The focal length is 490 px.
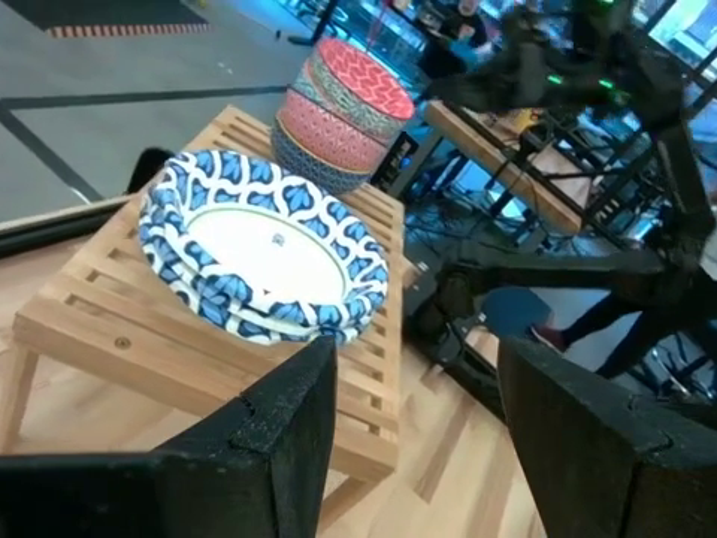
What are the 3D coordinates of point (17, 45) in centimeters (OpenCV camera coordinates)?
(-170.4, -111.6, 246.2)

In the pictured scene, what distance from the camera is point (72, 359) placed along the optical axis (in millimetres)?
295

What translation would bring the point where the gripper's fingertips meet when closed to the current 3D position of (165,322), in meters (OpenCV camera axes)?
(-0.143, 0.015, 0.218)

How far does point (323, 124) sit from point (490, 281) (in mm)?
346

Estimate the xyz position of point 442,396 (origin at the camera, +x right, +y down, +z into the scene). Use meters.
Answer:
(0.124, 0.186, 0.699)

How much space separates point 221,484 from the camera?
0.149 ft

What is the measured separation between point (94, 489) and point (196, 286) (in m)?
0.270

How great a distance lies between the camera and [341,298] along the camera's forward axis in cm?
38.7

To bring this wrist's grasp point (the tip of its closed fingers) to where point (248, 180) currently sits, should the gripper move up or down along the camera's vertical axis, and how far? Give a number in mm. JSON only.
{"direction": "up", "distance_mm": 96}

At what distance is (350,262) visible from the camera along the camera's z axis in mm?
414

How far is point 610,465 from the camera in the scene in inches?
2.48

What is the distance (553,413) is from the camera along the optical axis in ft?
0.258

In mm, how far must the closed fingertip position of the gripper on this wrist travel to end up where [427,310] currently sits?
622

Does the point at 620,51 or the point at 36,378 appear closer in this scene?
the point at 36,378

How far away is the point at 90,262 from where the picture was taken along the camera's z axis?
0.333 meters

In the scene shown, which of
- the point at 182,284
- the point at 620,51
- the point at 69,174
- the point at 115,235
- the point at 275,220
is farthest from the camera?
the point at 69,174

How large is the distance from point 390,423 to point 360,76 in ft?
1.131

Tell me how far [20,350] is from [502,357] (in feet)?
1.029

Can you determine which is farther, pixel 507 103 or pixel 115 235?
pixel 507 103

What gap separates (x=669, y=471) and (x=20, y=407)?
1.359 feet

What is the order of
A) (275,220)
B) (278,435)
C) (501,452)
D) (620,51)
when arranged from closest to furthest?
(278,435) < (275,220) < (620,51) < (501,452)

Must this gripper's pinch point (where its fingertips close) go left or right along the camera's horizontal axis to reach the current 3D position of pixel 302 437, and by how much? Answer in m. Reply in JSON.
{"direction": "left", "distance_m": 0.022}

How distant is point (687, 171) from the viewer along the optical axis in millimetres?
567

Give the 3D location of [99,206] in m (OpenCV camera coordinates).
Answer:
(-0.313, -0.075, 0.594)

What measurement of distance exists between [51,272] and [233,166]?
26.9cm

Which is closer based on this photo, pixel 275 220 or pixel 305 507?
pixel 305 507

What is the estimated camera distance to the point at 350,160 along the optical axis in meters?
0.497
